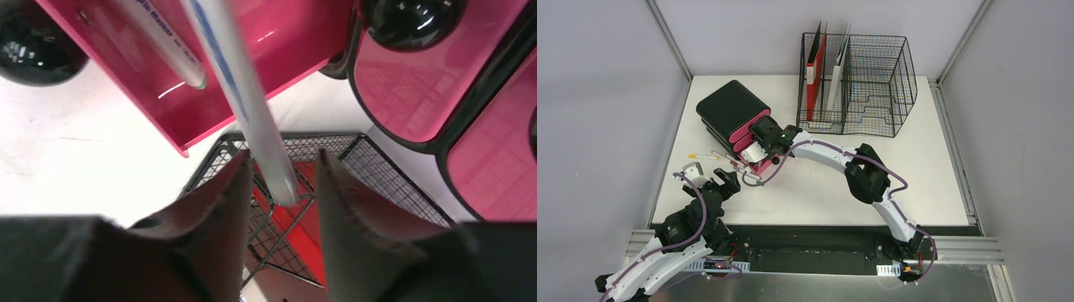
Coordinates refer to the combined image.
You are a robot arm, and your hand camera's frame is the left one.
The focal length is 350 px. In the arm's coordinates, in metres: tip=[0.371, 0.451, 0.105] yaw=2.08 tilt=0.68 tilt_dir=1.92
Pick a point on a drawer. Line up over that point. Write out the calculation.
Drawer: at (298, 5)
Going straight down, the gripper lands at: (204, 64)
Error right in the image ≈ 0.062 m
Error up in the image ≈ 0.007 m
Image right, in the arm's axes = (cos(yaw), sin(yaw)) = (cos(2.08), sin(2.08)) = (-0.487, 0.873)
Image up, in the arm's axes = (-sin(yaw), cos(yaw)) = (-0.873, -0.487)
Move = error right × image right + error up × image up = 0.062 × (-0.487, 0.873) + 0.007 × (-0.873, -0.487) = (-0.036, 0.051) m
Target = tip + move = (0.371, 0.451) + (-0.036, 0.051) = (0.335, 0.502) m
Distance to move = √((-0.036)² + 0.051²) = 0.062 m
Lined up to begin with (within 0.02 m)? 0.062 ≥ 0.02, so no
